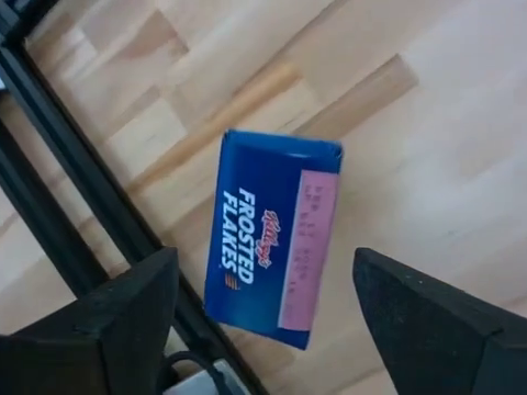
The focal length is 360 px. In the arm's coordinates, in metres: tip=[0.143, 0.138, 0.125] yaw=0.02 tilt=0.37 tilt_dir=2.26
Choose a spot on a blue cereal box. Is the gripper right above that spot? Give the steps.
Blue cereal box: pixel (279, 169)
Where the gripper would land: (275, 251)
Gap right in the picture ≈ 0.002 m
Gap up in the picture ≈ 0.029 m
Picture right, in the arm's axes = (cos(yaw), sin(yaw)) = (cos(0.02), sin(0.02)) = (1.000, 0.020)
Picture up, in the arm's axes = (-sin(yaw), cos(yaw)) = (-0.020, 1.000)
Move = gap right × picture right + gap up × picture up = 0.002 × (1.000, 0.020) + 0.029 × (-0.020, 1.000) = (0.001, 0.029) m
New position = tip + move = (0.143, 0.138) + (0.001, 0.029) = (0.144, 0.167) m
Length of the move = √(0.001² + 0.029²) = 0.029 m
Lined up (within 0.02 m)? 0.029 ≥ 0.02, so no
